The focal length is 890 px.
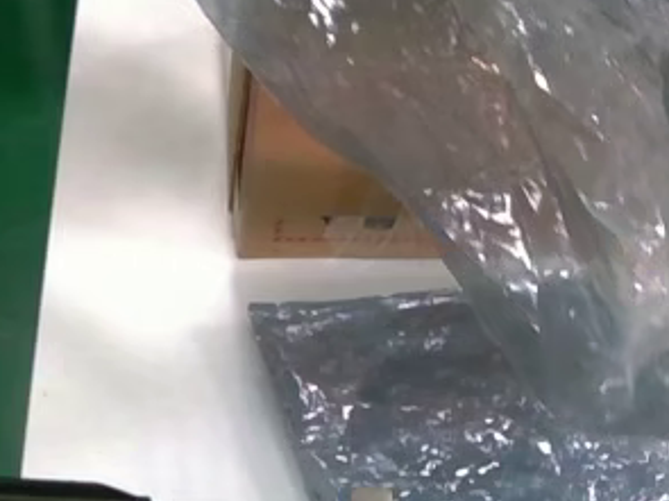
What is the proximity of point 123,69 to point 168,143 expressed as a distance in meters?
0.080

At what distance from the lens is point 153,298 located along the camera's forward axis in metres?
0.534

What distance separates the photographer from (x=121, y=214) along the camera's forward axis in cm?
56.8

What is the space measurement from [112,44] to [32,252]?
787 mm

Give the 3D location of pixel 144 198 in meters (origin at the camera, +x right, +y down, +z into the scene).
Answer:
(-0.123, -0.033, 0.579)

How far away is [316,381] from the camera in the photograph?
48.6cm

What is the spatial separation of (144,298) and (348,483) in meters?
0.171

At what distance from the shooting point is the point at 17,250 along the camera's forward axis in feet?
4.495

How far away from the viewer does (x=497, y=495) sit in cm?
46.6

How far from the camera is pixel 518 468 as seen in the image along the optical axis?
476 mm

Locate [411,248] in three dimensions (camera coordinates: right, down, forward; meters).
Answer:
(0.048, -0.001, 0.561)

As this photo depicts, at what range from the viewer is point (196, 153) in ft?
1.999

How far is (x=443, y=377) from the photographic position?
0.506m

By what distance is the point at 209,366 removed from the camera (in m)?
0.511

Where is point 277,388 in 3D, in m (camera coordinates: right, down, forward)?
(-0.031, 0.076, 0.486)

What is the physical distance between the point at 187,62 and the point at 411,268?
0.235m

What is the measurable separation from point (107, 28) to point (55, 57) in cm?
103.2
